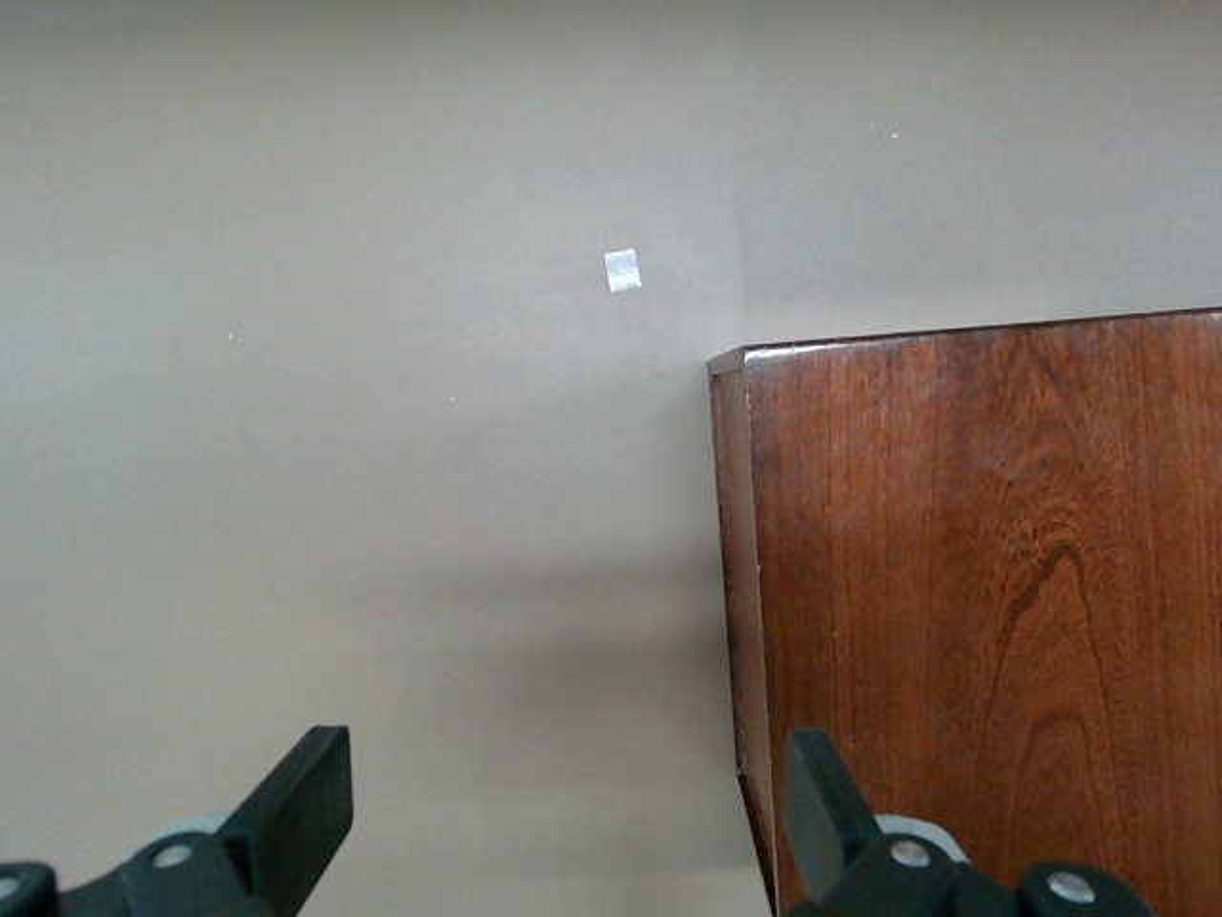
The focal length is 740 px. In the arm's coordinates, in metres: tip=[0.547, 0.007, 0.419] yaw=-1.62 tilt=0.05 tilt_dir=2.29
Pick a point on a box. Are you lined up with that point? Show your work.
Box: at (993, 593)
Going straight down, the gripper lands at: (623, 480)
Error right in the picture ≈ 0.195 m
Error up in the picture ≈ -0.031 m
Picture right, in the arm's axes = (cos(yaw), sin(yaw)) = (cos(-1.62), sin(-1.62)) = (-0.049, -0.999)
Picture up, in the arm's axes = (-sin(yaw), cos(yaw)) = (0.999, -0.049)
Move = error right × picture right + error up × picture up = 0.195 × (-0.049, -0.999) + (-0.031) × (0.999, -0.049) = (-0.041, -0.193) m
Target = tip + move = (0.547, 0.007) + (-0.041, -0.193) = (0.506, -0.186) m
Length of the move = √((-0.041)² + (-0.193)²) = 0.197 m
Lined up (within 0.02 m)? 0.197 ≥ 0.02, so no
